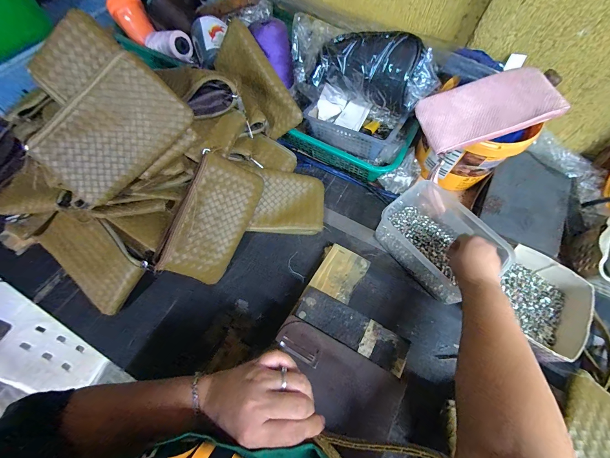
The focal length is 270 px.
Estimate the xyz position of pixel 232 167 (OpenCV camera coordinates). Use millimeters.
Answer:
(-115, -98, 433)

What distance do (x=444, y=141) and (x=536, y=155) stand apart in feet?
0.888

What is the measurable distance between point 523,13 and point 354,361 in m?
0.623

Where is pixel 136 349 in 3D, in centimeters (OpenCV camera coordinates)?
(-26.9, 19.3, 43.3)

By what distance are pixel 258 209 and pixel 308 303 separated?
196mm

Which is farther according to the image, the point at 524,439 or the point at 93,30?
the point at 93,30

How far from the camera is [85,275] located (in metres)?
0.437

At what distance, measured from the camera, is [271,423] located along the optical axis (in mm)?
217

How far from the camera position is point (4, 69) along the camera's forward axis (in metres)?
0.678

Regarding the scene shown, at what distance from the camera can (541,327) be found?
1.450 feet

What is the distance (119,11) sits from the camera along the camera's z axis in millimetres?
616

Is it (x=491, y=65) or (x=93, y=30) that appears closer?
(x=93, y=30)

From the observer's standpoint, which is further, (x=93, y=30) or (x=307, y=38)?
(x=307, y=38)

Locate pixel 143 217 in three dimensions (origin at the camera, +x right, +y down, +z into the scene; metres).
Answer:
(-0.272, -0.020, 0.455)

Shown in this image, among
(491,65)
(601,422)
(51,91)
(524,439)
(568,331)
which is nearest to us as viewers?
(524,439)

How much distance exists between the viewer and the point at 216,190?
0.429 metres

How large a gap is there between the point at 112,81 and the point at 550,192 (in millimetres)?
770

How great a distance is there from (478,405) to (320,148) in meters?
0.484

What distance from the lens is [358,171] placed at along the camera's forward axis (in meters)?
0.560

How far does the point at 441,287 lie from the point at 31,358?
3.798ft

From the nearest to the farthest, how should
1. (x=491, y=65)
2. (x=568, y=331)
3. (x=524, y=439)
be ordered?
1. (x=524, y=439)
2. (x=568, y=331)
3. (x=491, y=65)

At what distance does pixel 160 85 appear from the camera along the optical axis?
0.366m

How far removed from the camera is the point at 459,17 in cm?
53.0
